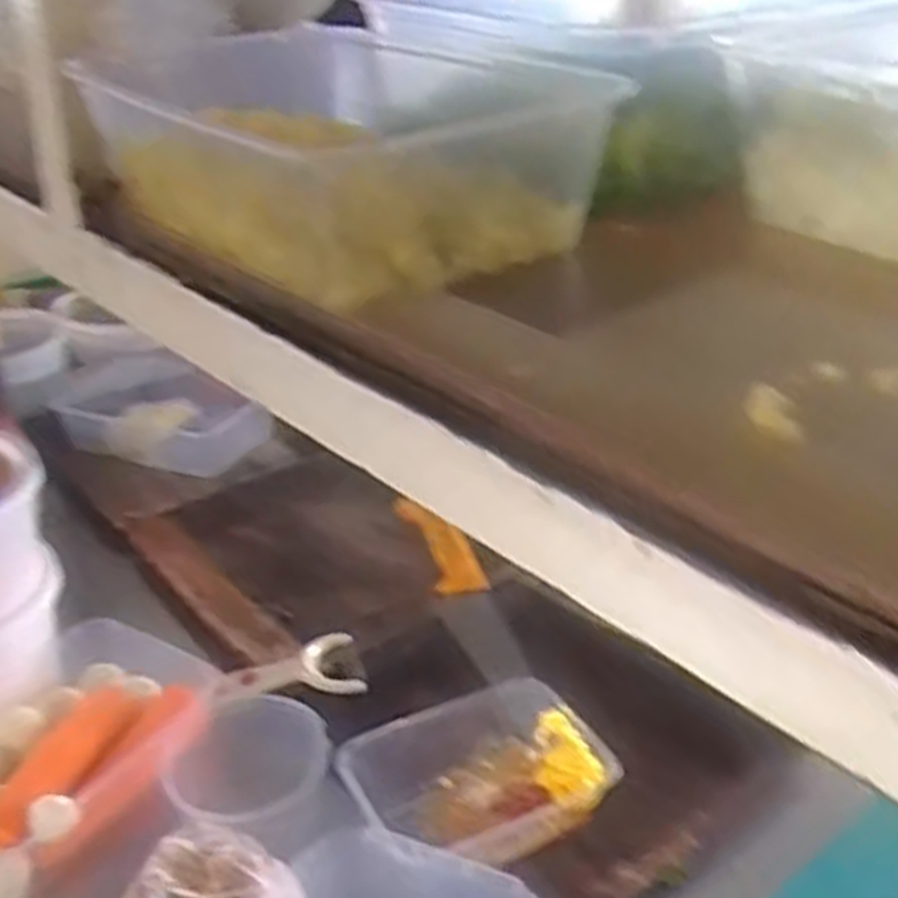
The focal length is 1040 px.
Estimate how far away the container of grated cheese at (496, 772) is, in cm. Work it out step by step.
Endpoints: (370, 824), (597, 735)
Actual size ≈ 17.3 cm
Apparent size = √((597 - 370)² + (824 - 735)²) = 244 px
Depth = focal length × actual size / apparent size = 1040 × 17.3 / 244 = 73.7 cm
